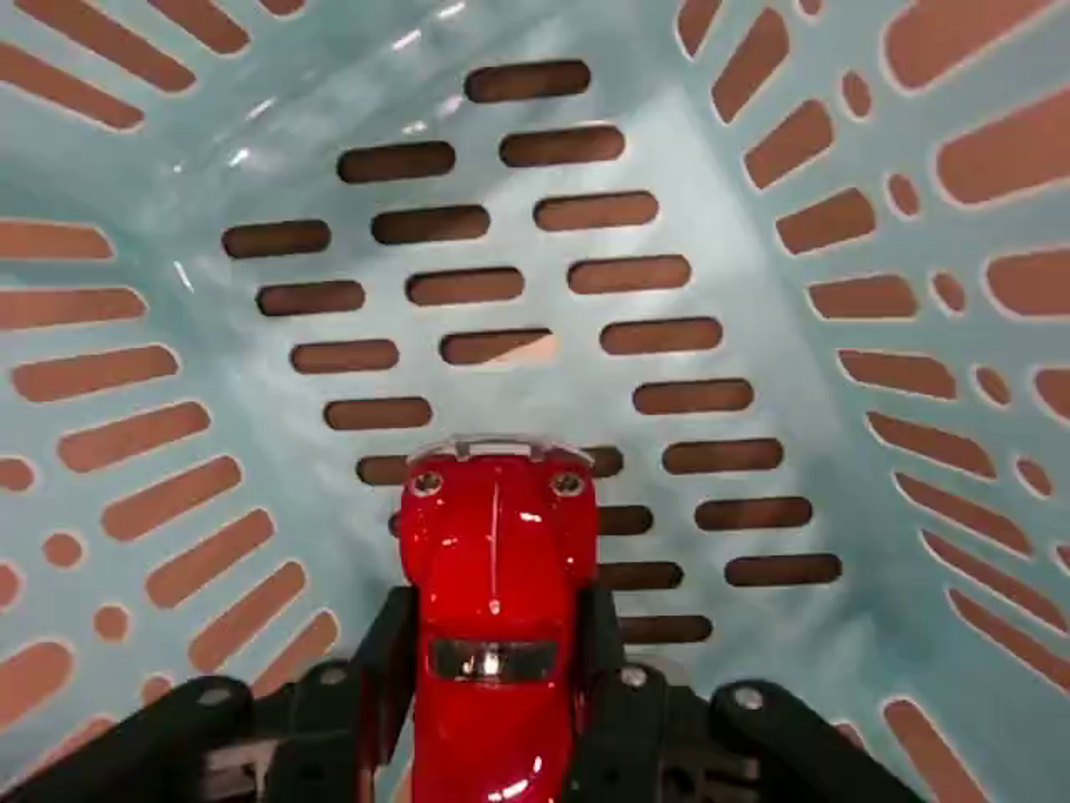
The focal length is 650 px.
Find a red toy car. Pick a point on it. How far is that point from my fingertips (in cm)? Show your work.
Where the fingertips would meet: pixel (503, 621), depth ≈ 15.6 cm
Red toy car: pixel (494, 601), depth ≈ 12.8 cm
Ahead = object depth - fingertip depth = 12.8 - 15.6 = -2.8 cm
Right of the fingertips ≈ 0.0 cm
Down from the fingertips ≈ -1.3 cm
Total distance = √(ahead² + right² + down²) = √((-2.8)² + 0.0² + (-1.3)²) = 3.1 cm
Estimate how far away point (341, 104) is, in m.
0.200
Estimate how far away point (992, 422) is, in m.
0.124
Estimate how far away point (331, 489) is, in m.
0.222
